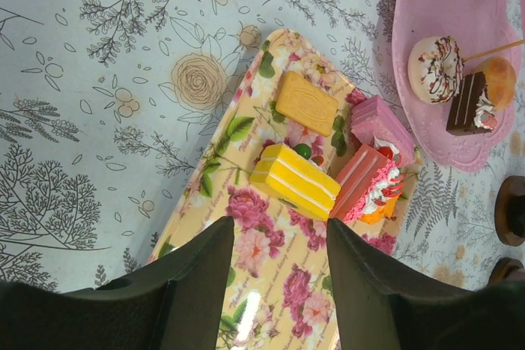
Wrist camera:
<question>To approach the pink cake at pixel 377,124, should a gripper at the image's centre head right or left in the picture?
(A) right
(B) left</question>
<answer>(A) right</answer>
<question>From the camera's view, which way should the gripper move to get away from the pink cake at pixel 377,124: right or left?
(A) left
(B) right</question>
<answer>(A) left</answer>
<question>If the gripper is at the image centre, which way, left or right, must it move in the image to reach the chocolate cake at pixel 472,120?
(A) right
(B) left</question>
<answer>(A) right</answer>
<question>Between the yellow cake at pixel 287,176 and the chocolate cake at pixel 472,120, which would min() with key set to pixel x return, the yellow cake at pixel 287,176 or the chocolate cake at pixel 472,120?
(A) the yellow cake
(B) the chocolate cake</question>
<answer>(A) the yellow cake</answer>
